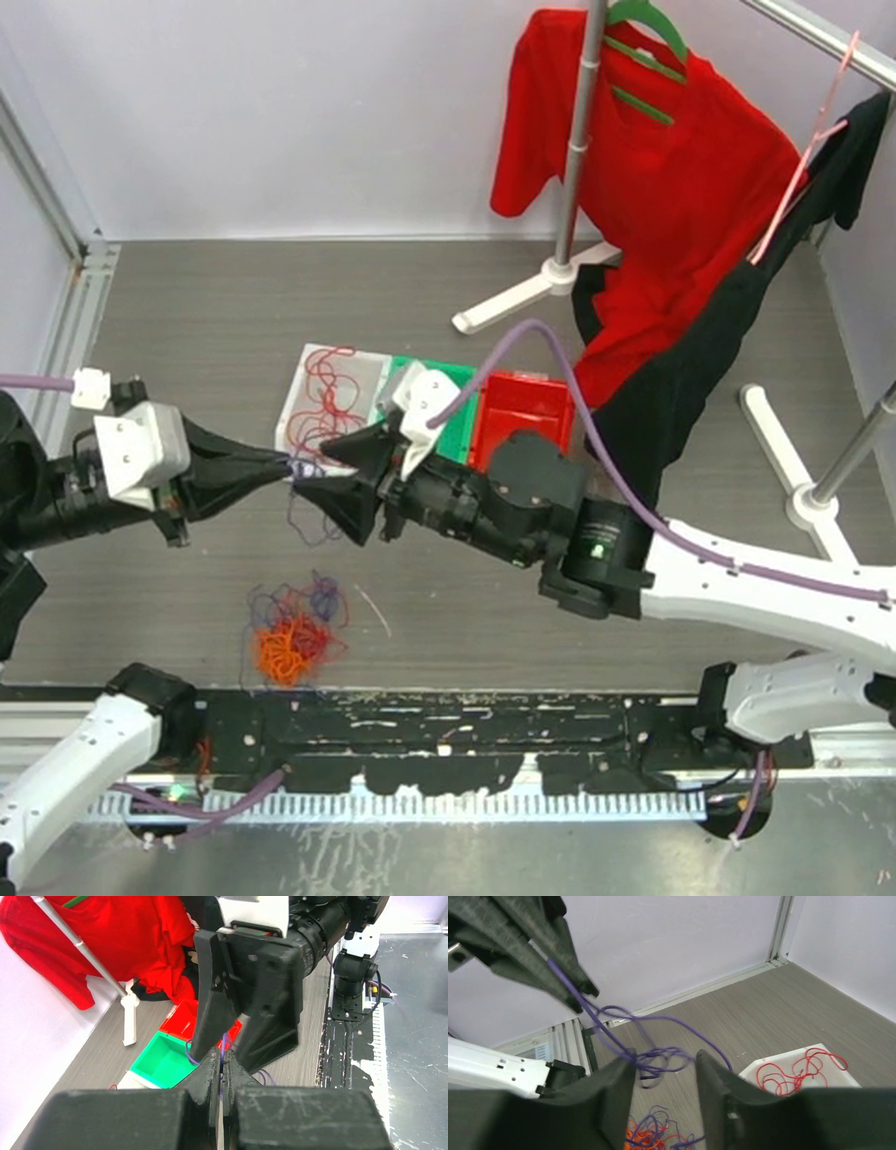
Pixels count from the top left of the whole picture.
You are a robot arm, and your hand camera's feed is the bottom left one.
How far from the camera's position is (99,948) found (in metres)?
0.641

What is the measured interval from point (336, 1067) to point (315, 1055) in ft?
0.175

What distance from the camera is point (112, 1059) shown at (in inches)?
26.68

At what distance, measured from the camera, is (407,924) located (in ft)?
2.283

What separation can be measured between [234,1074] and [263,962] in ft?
0.284

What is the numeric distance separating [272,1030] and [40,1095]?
0.763m

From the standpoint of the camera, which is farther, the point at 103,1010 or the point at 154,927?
the point at 103,1010

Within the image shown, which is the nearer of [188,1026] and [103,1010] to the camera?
[188,1026]

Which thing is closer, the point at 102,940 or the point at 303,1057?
the point at 303,1057

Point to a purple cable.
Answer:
(224,1041)

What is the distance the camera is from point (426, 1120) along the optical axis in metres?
0.425

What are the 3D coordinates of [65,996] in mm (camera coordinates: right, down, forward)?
(-468, -83, 670)

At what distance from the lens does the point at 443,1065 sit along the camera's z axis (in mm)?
470

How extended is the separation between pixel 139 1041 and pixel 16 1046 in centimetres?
30.2

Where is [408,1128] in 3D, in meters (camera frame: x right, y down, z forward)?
(0.347, 0.196, 0.424)

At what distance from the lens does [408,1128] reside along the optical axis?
1.391 feet

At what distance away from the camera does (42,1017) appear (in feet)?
2.091

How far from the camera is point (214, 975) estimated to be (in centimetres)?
19.3
